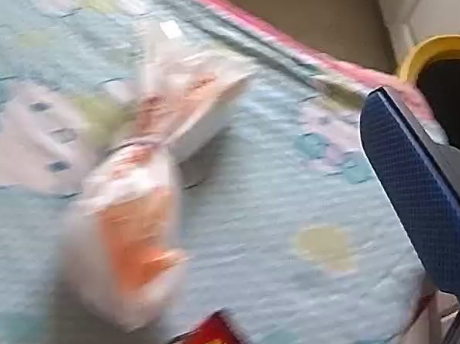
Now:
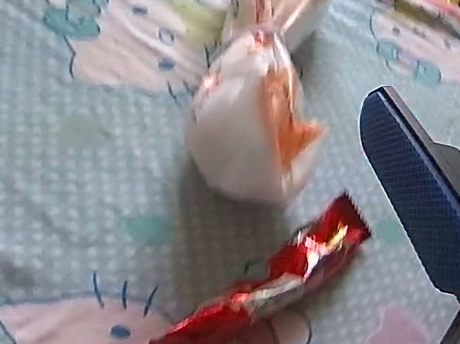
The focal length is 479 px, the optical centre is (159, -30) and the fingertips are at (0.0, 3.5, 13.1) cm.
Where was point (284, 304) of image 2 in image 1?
out of view
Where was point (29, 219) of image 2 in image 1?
out of view
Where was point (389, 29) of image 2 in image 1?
[318, 119]
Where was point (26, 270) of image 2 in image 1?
out of view
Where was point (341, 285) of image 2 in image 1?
out of view
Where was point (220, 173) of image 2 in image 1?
[81, 288]
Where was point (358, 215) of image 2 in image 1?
[238, 332]
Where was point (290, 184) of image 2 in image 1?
[146, 307]
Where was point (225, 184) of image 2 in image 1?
[90, 295]
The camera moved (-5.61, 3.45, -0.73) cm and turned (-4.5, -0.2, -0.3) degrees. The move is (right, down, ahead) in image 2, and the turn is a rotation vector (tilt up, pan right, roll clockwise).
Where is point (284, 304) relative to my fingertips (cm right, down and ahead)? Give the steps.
Same point in image 1: out of view, so can't triangulate
Estimated depth ≈ 14.9 cm
Right of the camera ≈ 4.9 cm
Down from the camera ≈ 13.1 cm
From the fingertips = (right, down, depth) − fingertips = (4.9, 13.1, 14.9) − (0.0, 3.5, 13.1) = (4.9, 9.6, 1.8) cm
If I closed now, would that point be between the fingertips? no
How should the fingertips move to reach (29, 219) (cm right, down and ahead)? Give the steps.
Same point in image 1: out of view, so can't triangulate
Estimated depth ≈ 17.1 cm
Right of the camera ≈ -5.3 cm
Down from the camera ≈ 10.2 cm
From the fingertips = (right, down, depth) − fingertips = (-5.3, 10.2, 17.1) − (0.0, 3.5, 13.1) = (-5.3, 6.7, 4.0) cm
If I closed now, would that point be between the fingertips? no
